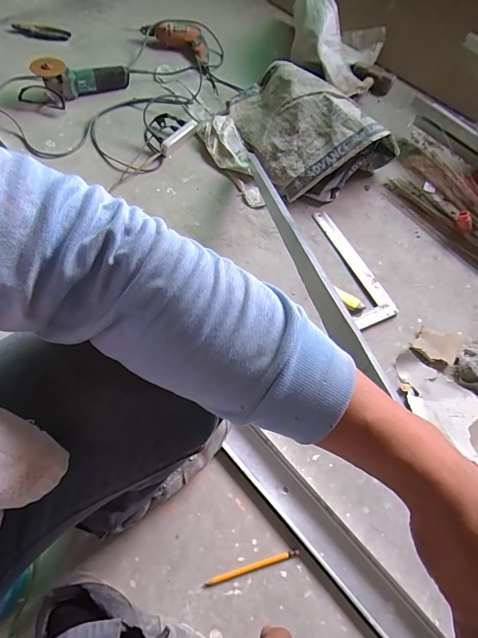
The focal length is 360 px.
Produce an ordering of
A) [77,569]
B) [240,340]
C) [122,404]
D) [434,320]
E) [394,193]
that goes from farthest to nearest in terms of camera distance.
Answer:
[394,193] → [434,320] → [77,569] → [122,404] → [240,340]

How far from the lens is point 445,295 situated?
89.1cm

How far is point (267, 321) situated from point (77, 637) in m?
0.501

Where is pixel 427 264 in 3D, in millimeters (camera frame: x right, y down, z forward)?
(486, -141, 933)

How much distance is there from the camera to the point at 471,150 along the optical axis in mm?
1103

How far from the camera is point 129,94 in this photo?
121.4 cm

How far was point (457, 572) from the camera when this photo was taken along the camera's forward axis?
205 millimetres

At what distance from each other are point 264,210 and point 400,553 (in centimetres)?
80.0

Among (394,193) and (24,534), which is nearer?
(24,534)

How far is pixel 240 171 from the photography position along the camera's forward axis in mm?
1026

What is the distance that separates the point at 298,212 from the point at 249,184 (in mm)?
162

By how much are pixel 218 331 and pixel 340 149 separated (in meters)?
0.919

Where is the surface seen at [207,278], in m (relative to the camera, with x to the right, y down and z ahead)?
(-0.018, -0.023, 0.207)

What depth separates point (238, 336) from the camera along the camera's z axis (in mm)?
206

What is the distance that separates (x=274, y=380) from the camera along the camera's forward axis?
0.669ft

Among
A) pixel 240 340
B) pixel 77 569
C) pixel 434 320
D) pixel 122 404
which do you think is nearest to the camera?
pixel 240 340

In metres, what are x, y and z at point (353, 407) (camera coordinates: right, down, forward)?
(0.067, 0.052, 0.210)

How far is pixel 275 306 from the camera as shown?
0.726ft

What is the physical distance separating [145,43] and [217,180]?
739 mm

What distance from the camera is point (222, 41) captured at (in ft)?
4.378

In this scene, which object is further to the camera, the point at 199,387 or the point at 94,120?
the point at 94,120

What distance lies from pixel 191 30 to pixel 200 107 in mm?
357

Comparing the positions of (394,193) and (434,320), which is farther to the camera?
(394,193)
